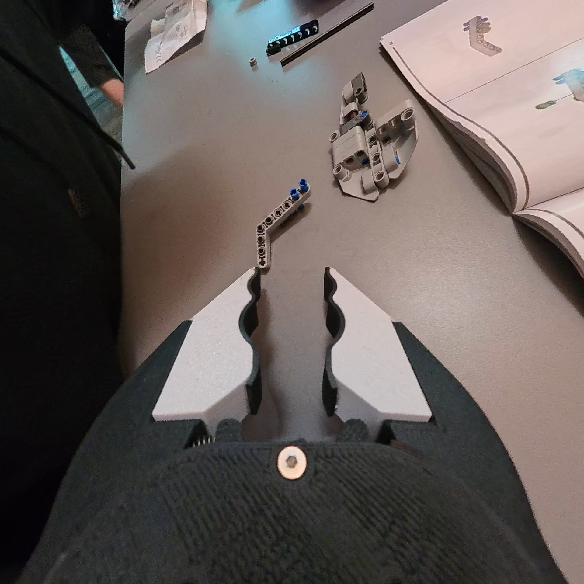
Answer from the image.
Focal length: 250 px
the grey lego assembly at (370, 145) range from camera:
16.7 cm.
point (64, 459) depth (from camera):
15.3 cm.
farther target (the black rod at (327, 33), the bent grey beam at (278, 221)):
The black rod.
